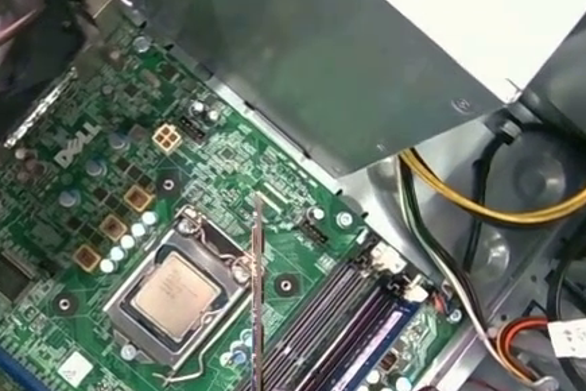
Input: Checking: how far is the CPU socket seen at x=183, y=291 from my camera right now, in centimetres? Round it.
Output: Close to 25 cm.
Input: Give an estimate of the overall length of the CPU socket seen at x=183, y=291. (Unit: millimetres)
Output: Around 67 mm long.
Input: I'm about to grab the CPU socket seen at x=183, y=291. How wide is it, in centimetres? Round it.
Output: I'd say 5 cm.
